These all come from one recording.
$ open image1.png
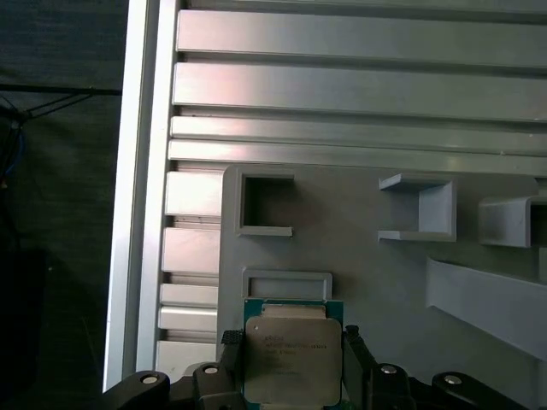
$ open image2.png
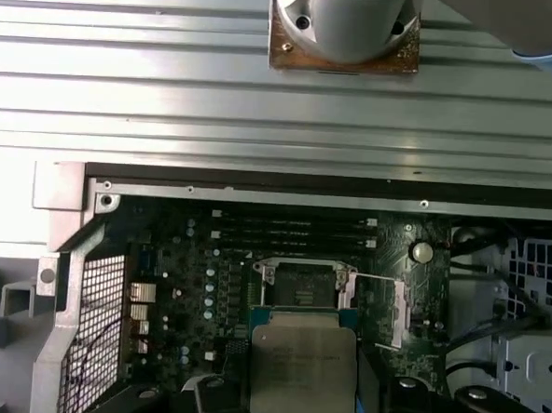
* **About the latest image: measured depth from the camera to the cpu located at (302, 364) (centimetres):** 14.8
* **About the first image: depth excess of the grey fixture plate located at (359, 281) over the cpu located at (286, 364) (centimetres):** 8.3
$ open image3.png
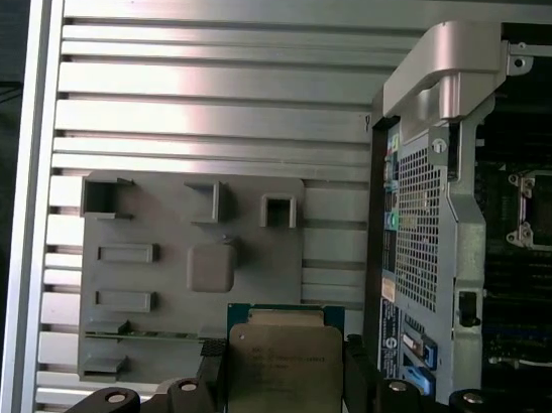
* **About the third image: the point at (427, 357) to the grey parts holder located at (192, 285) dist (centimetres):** 15.6
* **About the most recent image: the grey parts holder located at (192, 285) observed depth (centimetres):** 25.4
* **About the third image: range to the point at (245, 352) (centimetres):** 15.1
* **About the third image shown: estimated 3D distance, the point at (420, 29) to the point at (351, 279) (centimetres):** 26.4
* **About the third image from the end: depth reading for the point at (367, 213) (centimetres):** 23.2
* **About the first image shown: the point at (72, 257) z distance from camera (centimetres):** 110.0
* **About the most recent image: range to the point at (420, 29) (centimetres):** 41.0
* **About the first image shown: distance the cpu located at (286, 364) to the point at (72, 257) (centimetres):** 116.2
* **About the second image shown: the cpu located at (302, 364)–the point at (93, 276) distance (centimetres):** 19.2
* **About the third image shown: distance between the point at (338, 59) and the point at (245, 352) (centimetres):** 33.8
